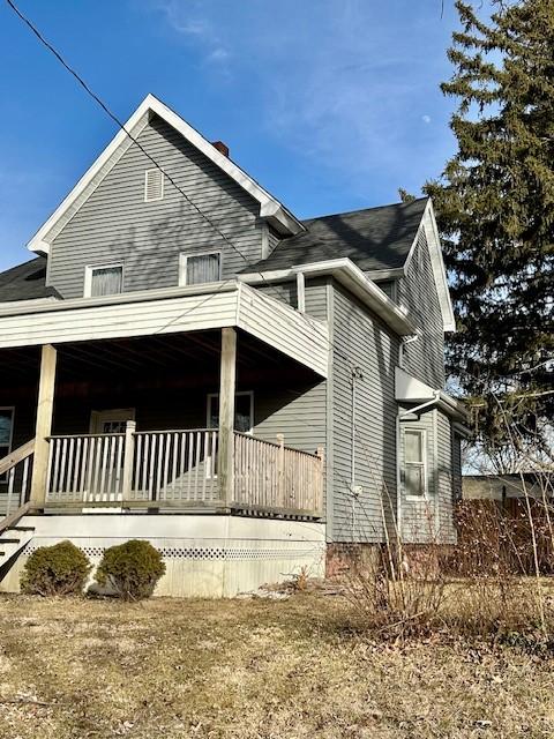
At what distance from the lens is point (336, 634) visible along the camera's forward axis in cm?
690

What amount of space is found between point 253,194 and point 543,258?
37.3ft

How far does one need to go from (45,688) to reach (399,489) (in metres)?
11.2

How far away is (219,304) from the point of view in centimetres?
998

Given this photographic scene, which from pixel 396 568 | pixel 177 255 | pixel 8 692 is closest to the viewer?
pixel 8 692

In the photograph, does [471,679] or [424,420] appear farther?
[424,420]

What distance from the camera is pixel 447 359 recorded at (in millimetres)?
24750

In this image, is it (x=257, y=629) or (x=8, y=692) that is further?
(x=257, y=629)

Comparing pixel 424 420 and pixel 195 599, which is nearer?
pixel 195 599

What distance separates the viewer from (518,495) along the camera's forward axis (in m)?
29.4

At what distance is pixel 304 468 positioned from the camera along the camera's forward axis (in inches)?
475

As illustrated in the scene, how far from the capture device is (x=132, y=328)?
10453mm

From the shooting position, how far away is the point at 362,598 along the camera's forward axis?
6621mm

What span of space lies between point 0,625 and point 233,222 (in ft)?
32.2

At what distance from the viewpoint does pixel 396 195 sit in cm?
2900

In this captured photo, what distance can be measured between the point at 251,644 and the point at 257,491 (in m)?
4.05

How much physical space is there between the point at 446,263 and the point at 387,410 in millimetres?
10558

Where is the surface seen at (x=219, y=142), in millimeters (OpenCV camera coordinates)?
(-1323, -5253, 17547)

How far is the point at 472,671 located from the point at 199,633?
2640mm

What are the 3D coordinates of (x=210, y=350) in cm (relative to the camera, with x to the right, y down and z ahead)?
(-104, -30, 1190)

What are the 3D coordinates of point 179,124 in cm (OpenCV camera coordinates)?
(-208, -522, 1612)

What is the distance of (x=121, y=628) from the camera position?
7.23m

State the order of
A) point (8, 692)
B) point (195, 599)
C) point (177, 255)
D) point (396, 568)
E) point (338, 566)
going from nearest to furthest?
point (8, 692), point (396, 568), point (195, 599), point (338, 566), point (177, 255)
